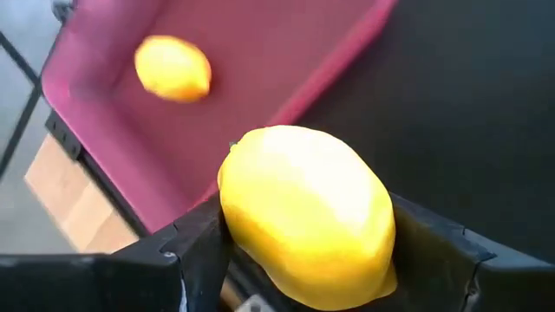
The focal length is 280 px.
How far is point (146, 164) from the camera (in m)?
0.271
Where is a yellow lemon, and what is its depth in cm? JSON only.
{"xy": [303, 212], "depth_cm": 7.9}
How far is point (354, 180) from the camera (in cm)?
8.5
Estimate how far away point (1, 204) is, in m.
1.873
